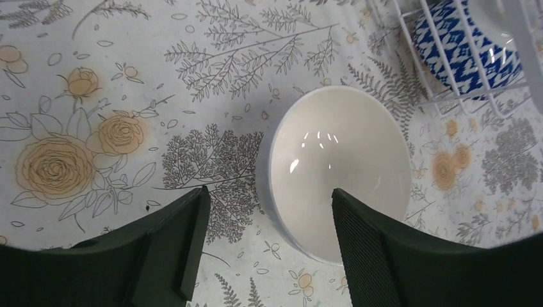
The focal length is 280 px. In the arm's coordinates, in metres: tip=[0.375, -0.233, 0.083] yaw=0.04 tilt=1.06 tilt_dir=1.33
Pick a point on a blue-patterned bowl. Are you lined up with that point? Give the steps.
Blue-patterned bowl: at (487, 22)
Where the gripper would land if lowered straight down: (230, 190)
Error right in the image: about 0.201 m
Error up in the image: about 0.145 m
Image right, in the arm's axes = (cos(yaw), sin(yaw)) = (cos(0.04), sin(0.04)) = (0.999, 0.040)
Image up, in the arm's axes = (-sin(yaw), cos(yaw)) = (-0.040, 0.999)
Move = error right * image right + error up * image up = 0.201 * (0.999, 0.040) + 0.145 * (-0.040, 0.999) = (0.195, 0.153) m
Target = tip + move = (0.375, -0.233) + (0.195, 0.153) = (0.570, -0.080) m
Length of the move = sqrt(0.195^2 + 0.153^2) = 0.248 m
Lined up (within 0.02 m)? 0.248 >= 0.02, so no
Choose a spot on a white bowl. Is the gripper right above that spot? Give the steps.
White bowl: at (334, 147)
Where the gripper would land if lowered straight down: (230, 190)
Error right in the image: about 0.082 m
Error up in the image: about 0.036 m
Image right, in the arm's axes = (cos(yaw), sin(yaw)) = (cos(0.04), sin(0.04)) = (0.999, 0.040)
Image up, in the arm's axes = (-sin(yaw), cos(yaw)) = (-0.040, 0.999)
Move = error right * image right + error up * image up = 0.082 * (0.999, 0.040) + 0.036 * (-0.040, 0.999) = (0.080, 0.039) m
Target = tip + move = (0.375, -0.233) + (0.080, 0.039) = (0.455, -0.194) m
Length of the move = sqrt(0.080^2 + 0.039^2) = 0.089 m
Lined up (within 0.02 m)? 0.089 >= 0.02, so no
